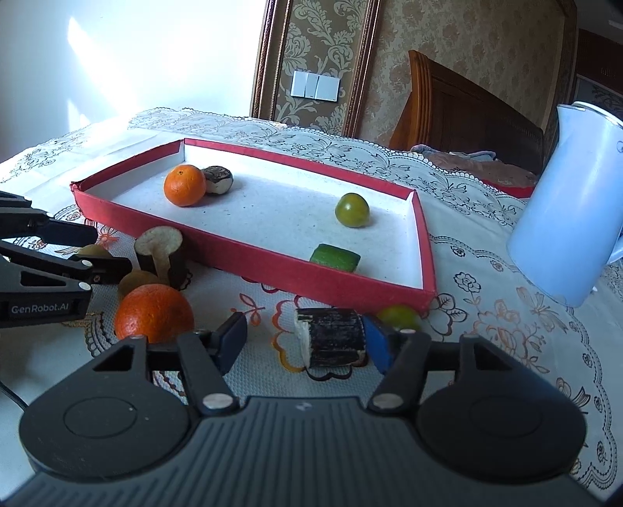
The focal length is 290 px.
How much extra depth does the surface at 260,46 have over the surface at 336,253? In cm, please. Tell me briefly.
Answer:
53.6 centimetres more distance.
